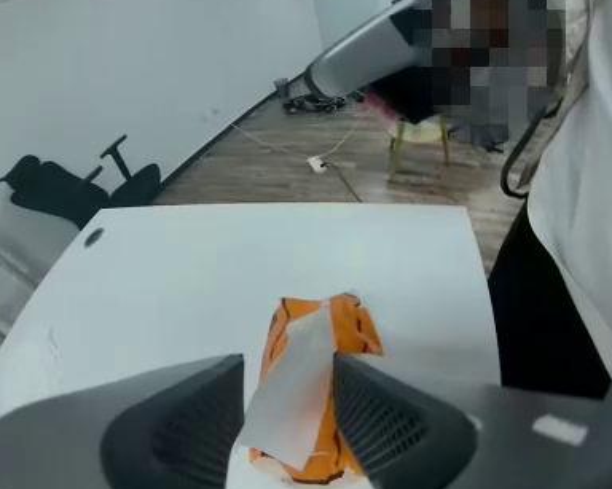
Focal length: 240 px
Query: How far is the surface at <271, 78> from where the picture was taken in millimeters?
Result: 3082 millimeters
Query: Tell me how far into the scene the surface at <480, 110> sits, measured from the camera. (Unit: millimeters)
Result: 137 millimeters
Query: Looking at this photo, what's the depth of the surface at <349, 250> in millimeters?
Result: 320 millimeters
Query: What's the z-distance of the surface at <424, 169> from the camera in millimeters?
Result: 1606 millimeters
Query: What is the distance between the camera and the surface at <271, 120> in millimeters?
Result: 2604 millimeters
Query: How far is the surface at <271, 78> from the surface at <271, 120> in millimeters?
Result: 1091 millimeters
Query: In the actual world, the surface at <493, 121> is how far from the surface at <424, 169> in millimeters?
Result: 1695 millimeters
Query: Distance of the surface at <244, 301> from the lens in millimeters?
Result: 293 millimeters
